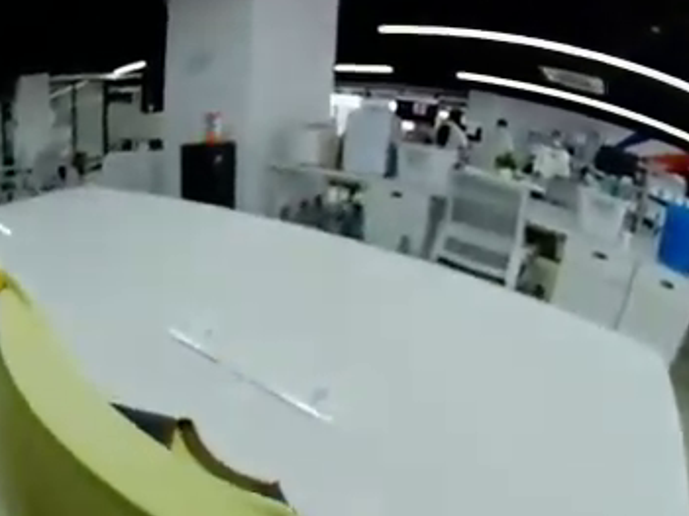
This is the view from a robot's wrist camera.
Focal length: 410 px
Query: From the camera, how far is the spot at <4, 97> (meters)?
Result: 3.944
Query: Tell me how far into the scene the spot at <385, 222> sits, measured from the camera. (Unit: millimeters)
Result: 2428
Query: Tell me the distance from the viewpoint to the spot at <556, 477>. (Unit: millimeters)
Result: 354
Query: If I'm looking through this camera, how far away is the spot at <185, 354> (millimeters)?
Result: 494
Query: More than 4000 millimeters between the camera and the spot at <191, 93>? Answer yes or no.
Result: No.
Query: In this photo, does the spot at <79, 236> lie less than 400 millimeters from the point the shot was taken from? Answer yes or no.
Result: No.
